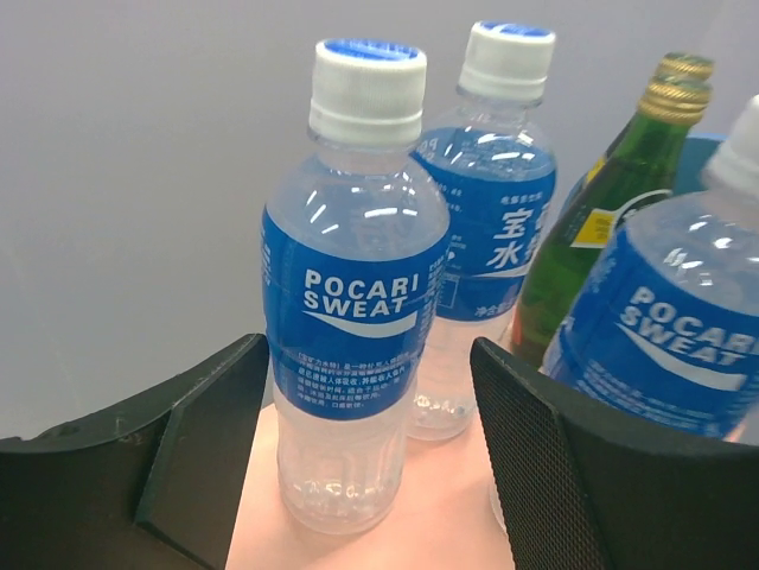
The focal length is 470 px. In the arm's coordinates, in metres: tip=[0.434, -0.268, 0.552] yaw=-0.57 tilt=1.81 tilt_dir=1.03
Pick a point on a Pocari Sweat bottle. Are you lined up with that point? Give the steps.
Pocari Sweat bottle: at (354, 232)
Spot straight below the gripper: (365, 345)
Offset right in the image ≈ -0.007 m
Offset up in the image ≈ 0.002 m
Image right, in the arm's axes = (cos(yaw), sin(yaw)) = (cos(-0.57), sin(-0.57)) = (0.842, -0.540)
Image up, in the arm's axes = (-sin(yaw), cos(yaw)) = (0.540, 0.842)
Move = offset right × image right + offset up × image up = -0.007 × (0.842, -0.540) + 0.002 × (0.540, 0.842) = (-0.005, 0.005) m
New position = tip + move = (0.434, -0.268) + (-0.005, 0.005) = (0.429, -0.263) m
Length of the move = √((-0.005)² + 0.005²) = 0.007 m
Lined up (within 0.02 m)? 0.007 < 0.02, so yes
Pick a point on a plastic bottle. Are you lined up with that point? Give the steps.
Plastic bottle: at (657, 339)
Spot straight below the gripper: (365, 345)
Offset right in the image ≈ 0.083 m
Offset up in the image ≈ -0.010 m
Image right, in the arm's axes = (cos(yaw), sin(yaw)) = (cos(-0.57), sin(-0.57)) = (0.842, -0.540)
Image up, in the arm's axes = (-sin(yaw), cos(yaw)) = (0.540, 0.842)
Move = offset right × image right + offset up × image up = 0.083 × (0.842, -0.540) + (-0.010) × (0.540, 0.842) = (0.064, -0.053) m
New position = tip + move = (0.434, -0.268) + (0.064, -0.053) = (0.498, -0.321) m
Length of the move = √(0.064² + (-0.053)²) = 0.083 m
Lined up (within 0.02 m)? 0.083 ≥ 0.02, so no
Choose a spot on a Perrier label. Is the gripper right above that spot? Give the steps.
Perrier label: at (636, 177)
Spot straight below the gripper: (365, 345)
Offset right in the image ≈ 0.134 m
Offset up in the image ≈ 0.112 m
Image right, in the arm's axes = (cos(yaw), sin(yaw)) = (cos(-0.57), sin(-0.57)) = (0.842, -0.540)
Image up, in the arm's axes = (-sin(yaw), cos(yaw)) = (0.540, 0.842)
Move = offset right × image right + offset up × image up = 0.134 × (0.842, -0.540) + 0.112 × (0.540, 0.842) = (0.173, 0.022) m
New position = tip + move = (0.434, -0.268) + (0.173, 0.022) = (0.607, -0.246) m
Length of the move = √(0.173² + 0.022²) = 0.174 m
Lined up (within 0.02 m)? 0.174 ≥ 0.02, so no
